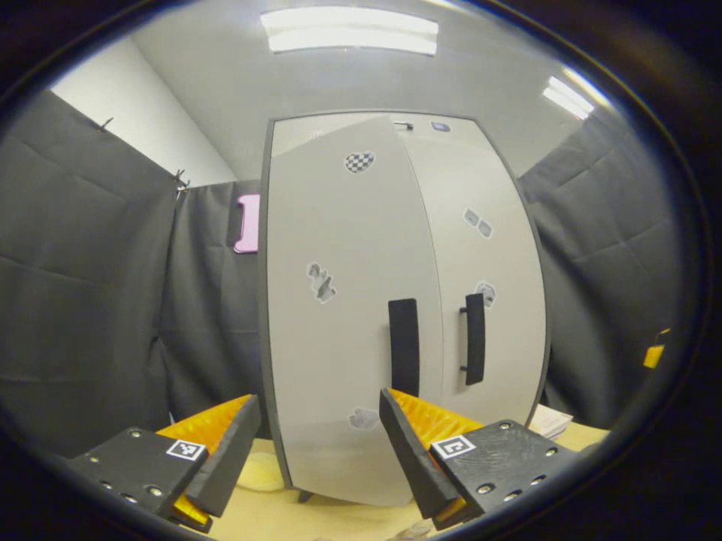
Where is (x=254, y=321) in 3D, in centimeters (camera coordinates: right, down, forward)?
(-39.4, 21.9, 82.1)

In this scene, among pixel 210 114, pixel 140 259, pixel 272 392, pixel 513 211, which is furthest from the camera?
pixel 210 114

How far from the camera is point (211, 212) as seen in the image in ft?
3.11

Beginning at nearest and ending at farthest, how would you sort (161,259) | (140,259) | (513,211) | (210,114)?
(513,211) < (140,259) < (161,259) < (210,114)

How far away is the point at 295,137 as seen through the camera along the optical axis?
0.42m

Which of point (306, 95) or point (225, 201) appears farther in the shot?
point (306, 95)

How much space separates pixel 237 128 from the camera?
1.92 metres

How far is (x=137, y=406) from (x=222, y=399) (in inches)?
14.29

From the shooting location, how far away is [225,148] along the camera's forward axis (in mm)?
2157

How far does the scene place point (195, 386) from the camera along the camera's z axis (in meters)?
0.68

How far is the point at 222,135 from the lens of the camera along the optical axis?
76.80 inches

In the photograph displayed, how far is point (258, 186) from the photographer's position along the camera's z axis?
1.05m

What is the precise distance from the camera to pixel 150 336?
2.091 feet

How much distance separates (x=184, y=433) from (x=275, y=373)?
251mm

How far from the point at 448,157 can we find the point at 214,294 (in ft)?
3.06

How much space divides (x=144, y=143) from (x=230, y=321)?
1.72m

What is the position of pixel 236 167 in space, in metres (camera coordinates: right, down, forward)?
(-1.544, -1.542, 2.549)

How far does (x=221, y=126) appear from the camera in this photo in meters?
1.82

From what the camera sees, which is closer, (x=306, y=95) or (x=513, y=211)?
(x=513, y=211)

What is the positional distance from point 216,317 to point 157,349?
1.034 ft

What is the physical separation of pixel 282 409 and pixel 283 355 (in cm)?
9.7

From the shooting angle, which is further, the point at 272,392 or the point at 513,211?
the point at 513,211

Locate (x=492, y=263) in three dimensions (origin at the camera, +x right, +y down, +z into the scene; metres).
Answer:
(0.210, -0.013, 0.340)
